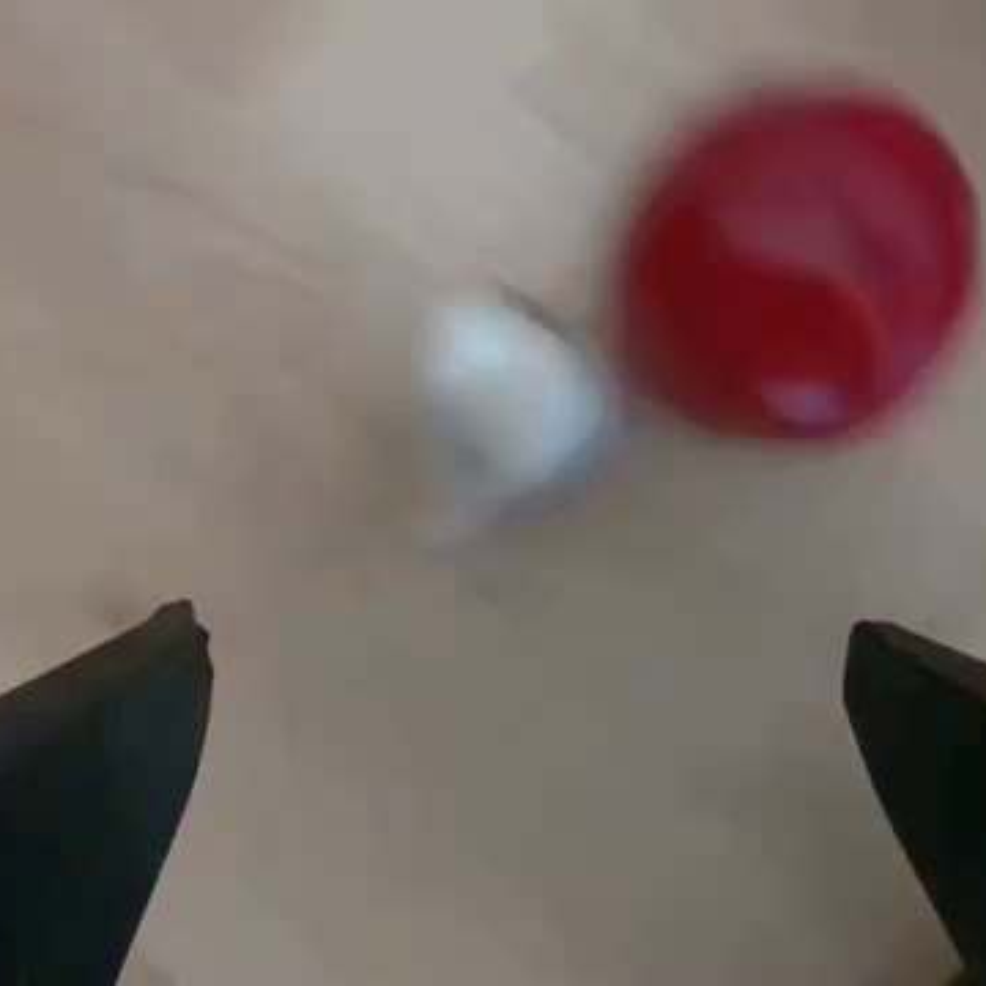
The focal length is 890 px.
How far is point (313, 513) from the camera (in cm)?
22.3
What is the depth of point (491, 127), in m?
0.204
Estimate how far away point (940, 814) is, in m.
0.090
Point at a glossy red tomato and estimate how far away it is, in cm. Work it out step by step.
Position in the image: (798, 277)
Edges: (623, 264), (976, 264)
Size in pixels = 976 − 623 = 353 px
Actual size ≈ 6.2 cm
Depth = focal length × actual size ÷ size in pixels = 890 × 6.2 ÷ 353 = 15.6 cm
